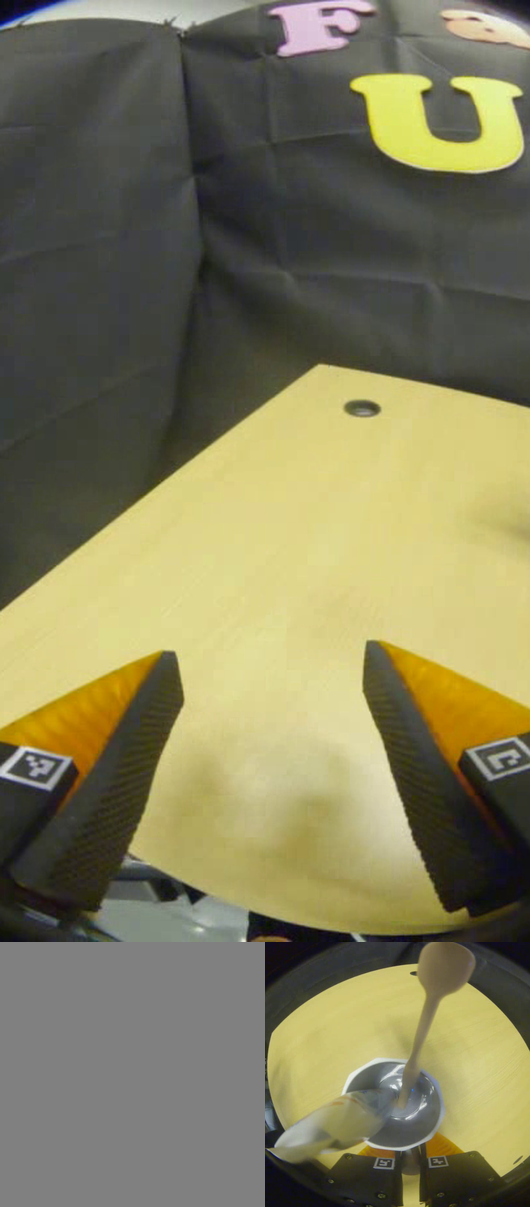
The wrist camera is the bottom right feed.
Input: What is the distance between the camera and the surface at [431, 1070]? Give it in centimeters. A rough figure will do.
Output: It's about 18 cm away.
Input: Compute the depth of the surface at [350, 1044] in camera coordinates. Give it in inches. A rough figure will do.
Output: 8 in, roughly.
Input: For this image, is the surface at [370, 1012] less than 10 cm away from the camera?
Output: no
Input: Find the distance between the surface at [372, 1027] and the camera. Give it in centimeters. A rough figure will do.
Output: That's 20 cm.
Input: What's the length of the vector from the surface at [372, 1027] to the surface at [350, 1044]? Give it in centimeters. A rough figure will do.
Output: They're about 5 cm apart.
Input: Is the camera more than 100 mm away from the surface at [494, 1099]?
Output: yes
